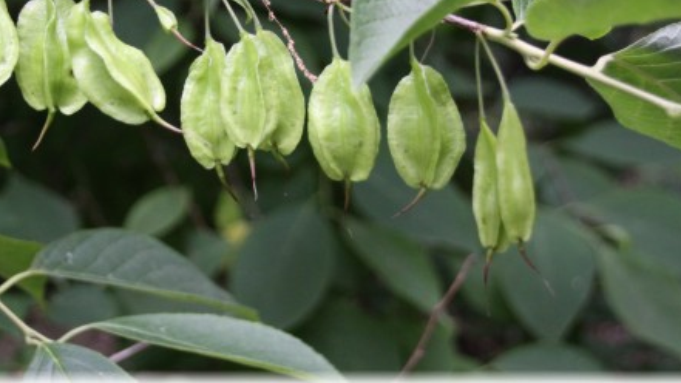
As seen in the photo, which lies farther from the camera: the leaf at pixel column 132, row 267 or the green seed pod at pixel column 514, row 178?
The leaf
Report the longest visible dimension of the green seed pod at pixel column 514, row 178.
About 1.4 inches
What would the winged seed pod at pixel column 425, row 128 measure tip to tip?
About 1.2 inches
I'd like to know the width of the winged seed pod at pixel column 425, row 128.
About 0.7 inches
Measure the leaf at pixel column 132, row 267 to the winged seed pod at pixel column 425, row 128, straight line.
About 4.9 inches
